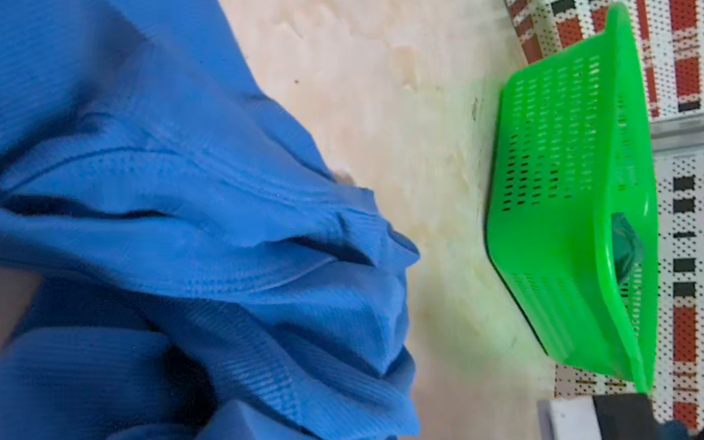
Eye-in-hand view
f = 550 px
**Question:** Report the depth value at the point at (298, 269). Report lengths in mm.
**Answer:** 184 mm

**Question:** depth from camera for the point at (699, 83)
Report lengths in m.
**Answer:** 0.839 m

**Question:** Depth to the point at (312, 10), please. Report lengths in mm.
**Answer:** 318 mm

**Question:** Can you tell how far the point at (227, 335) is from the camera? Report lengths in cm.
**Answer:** 15.8 cm

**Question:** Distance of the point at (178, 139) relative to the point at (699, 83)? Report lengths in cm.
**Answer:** 83.4 cm

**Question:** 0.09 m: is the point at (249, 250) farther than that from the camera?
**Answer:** yes

